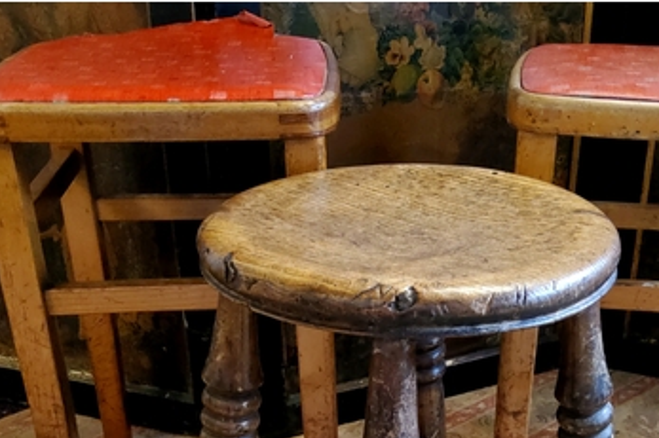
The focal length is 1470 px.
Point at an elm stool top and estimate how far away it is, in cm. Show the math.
Pixel: (411, 249)
Opposite edges: (198, 249), (616, 253)
Apparent span = √((616 − 198)² + (253 − 249)²) = 418 px
Real span ≈ 29.9 cm
Distance = focal length × real span ÷ apparent span = 1470 × 29.9 ÷ 418 = 105.2 cm
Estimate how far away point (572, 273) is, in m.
1.030
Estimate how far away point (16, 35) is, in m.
1.572
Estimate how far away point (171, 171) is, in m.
1.569
